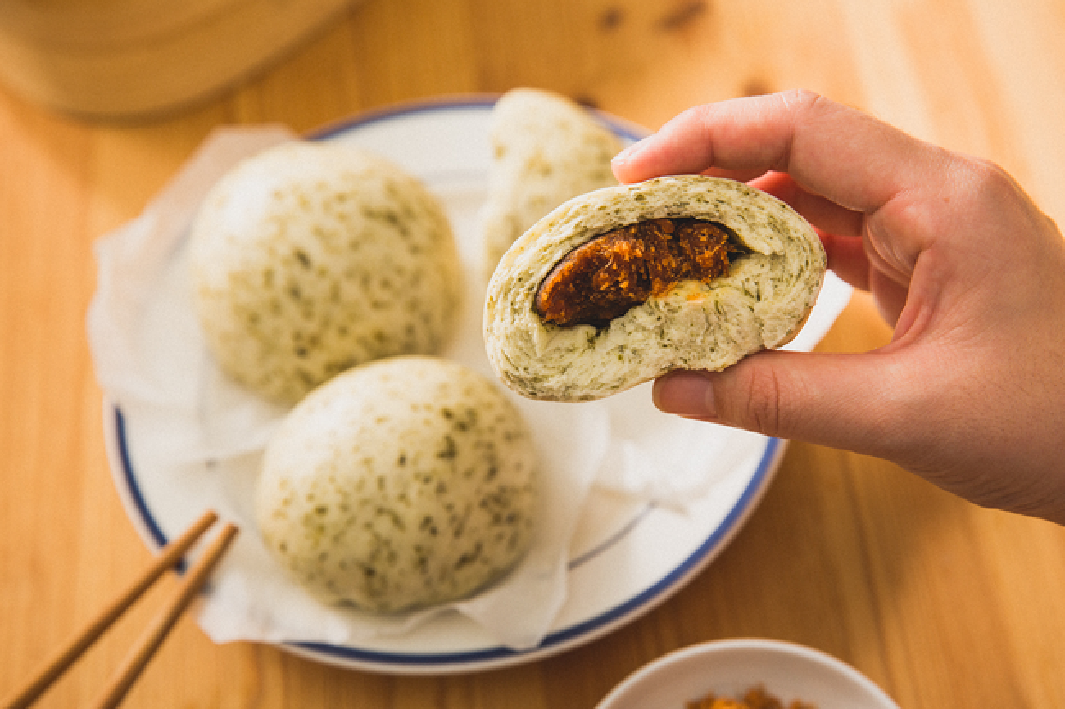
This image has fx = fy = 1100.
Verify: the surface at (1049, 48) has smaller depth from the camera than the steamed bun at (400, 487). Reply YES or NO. NO
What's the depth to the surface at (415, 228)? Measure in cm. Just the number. 38.4
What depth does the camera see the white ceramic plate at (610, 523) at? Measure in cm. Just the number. 36.9
